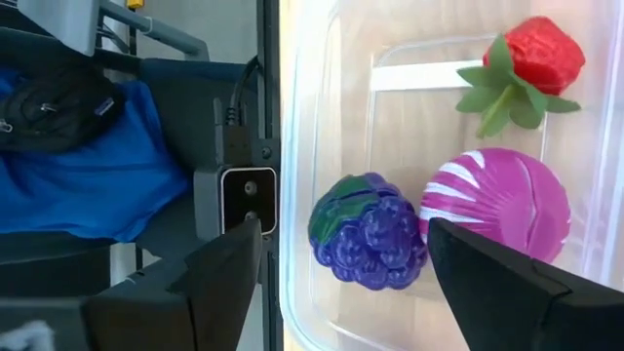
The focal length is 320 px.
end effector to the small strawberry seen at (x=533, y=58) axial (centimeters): 2.4
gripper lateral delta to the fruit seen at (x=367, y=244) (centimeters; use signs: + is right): +1.1
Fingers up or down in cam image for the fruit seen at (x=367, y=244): down
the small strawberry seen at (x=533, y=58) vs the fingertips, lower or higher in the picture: higher
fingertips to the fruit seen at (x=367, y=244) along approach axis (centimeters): 1.4
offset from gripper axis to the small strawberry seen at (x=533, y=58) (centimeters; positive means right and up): +6.8, +5.6
